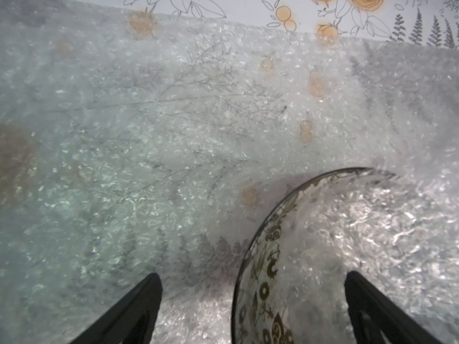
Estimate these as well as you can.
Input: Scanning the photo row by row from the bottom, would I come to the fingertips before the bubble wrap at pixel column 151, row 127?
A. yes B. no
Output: A
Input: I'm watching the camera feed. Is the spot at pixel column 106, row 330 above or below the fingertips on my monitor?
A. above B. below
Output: B
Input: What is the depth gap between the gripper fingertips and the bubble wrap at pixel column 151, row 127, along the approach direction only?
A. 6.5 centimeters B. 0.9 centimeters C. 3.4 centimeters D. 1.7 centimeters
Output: A
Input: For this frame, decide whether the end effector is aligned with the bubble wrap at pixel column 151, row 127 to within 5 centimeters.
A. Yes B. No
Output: B
